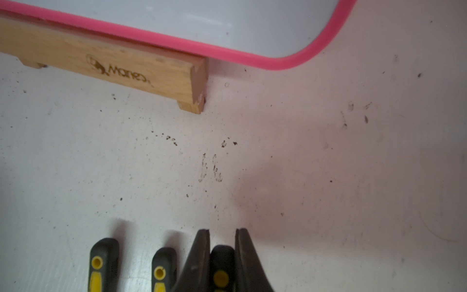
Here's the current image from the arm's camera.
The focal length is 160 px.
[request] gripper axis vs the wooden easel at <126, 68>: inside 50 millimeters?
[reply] No
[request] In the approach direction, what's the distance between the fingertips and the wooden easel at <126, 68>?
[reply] 0.041 meters from the fingertips.
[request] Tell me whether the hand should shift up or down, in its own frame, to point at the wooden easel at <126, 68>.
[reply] Shift up.
